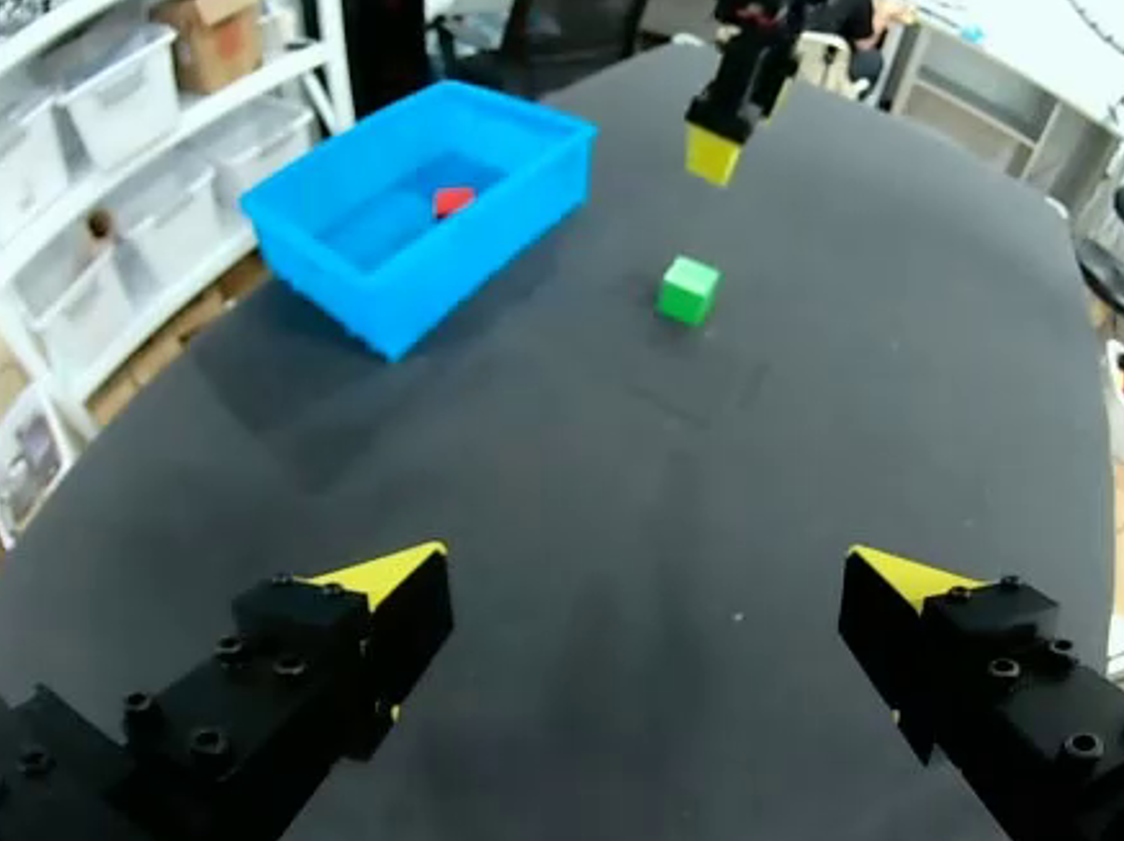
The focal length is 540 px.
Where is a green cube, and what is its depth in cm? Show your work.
Pixel: (688, 284)
Opposite edges: (677, 320), (700, 263)
Size in pixels = √((700 − 677)² + (320 − 263)²) = 61 px
True size ≈ 4.2 cm
Distance = focal length × true size ÷ size in pixels = 540 × 4.2 ÷ 61 = 37.2 cm
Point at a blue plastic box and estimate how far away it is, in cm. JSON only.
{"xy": [345, 225], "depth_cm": 38.1}
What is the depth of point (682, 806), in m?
0.179
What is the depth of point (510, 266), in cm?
38.1
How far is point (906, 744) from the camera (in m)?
0.201
